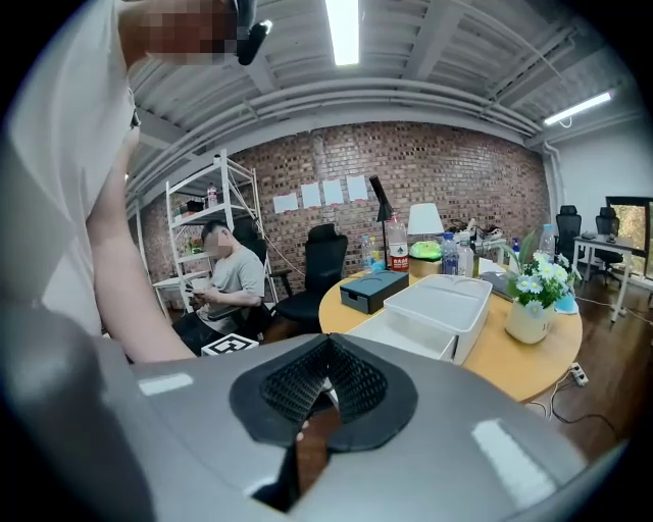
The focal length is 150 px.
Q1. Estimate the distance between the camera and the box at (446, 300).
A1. approx. 0.30 m

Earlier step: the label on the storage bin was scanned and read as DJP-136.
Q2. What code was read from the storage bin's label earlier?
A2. The label was read as DJP-136.

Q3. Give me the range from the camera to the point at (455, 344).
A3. approx. 0.21 m

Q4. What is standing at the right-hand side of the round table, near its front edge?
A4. A white pot of flowers

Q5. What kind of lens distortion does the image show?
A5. Wide-angle fisheye distortion

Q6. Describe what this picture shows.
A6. A fisheye view over a grey gripper shows a room with a brick wall, a round wooden table holding boxes, bottles and flowers, a seated person, and another person close to the camera on the left.

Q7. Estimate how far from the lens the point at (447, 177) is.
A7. approx. 1.56 m

